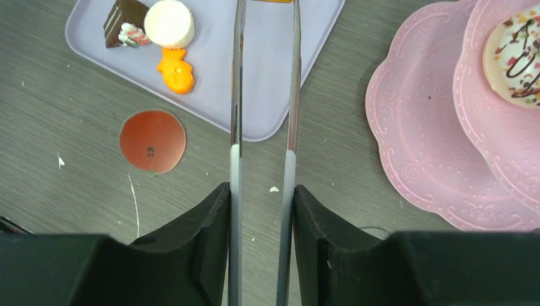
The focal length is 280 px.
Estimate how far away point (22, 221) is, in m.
0.36
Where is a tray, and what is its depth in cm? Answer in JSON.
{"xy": [132, 63], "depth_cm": 34.8}
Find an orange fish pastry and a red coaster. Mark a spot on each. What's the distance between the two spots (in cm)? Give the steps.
Orange fish pastry: at (175, 69), depth ≈ 32.5 cm
Red coaster: at (152, 135), depth ≈ 34.2 cm
Difference in the image plane ≈ 8.4 cm
Depth difference = 34.2 - 32.5 = 1.7 cm
Straight-line distance = √(difference in the image plane² + depth difference²) = √(8.4² + 1.7²) = 8.6 cm
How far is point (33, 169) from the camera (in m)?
0.36
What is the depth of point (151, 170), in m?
0.34
